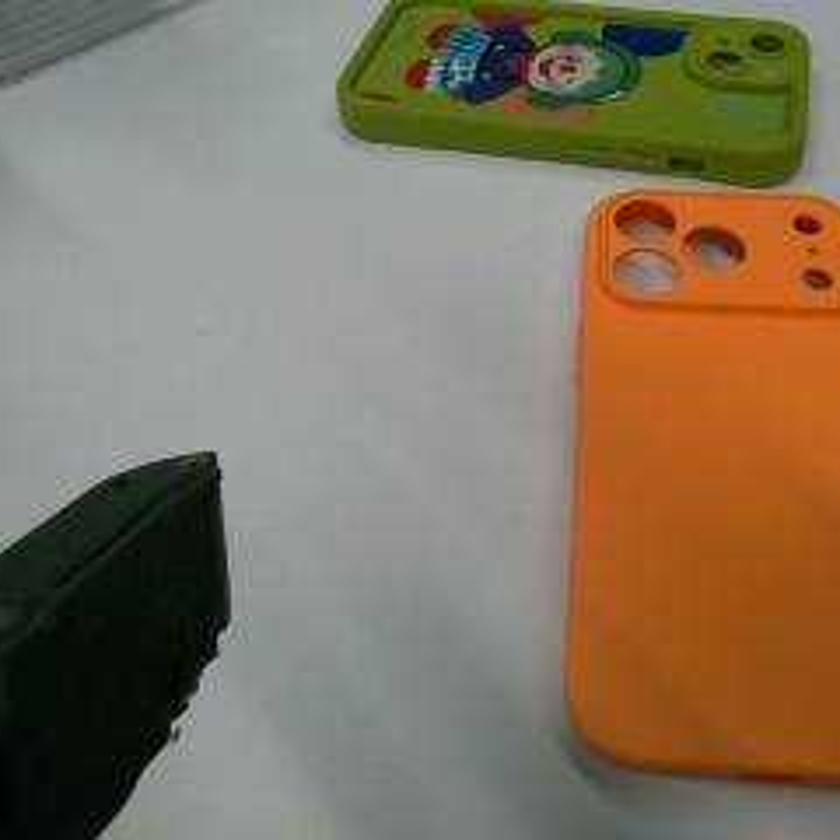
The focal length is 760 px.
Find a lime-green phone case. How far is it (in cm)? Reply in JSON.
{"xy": [603, 85], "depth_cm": 24.7}
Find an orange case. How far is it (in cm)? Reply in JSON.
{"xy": [768, 656], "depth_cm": 14.2}
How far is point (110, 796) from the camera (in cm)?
6.2
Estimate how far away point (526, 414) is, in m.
0.189
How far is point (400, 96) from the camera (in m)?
0.248
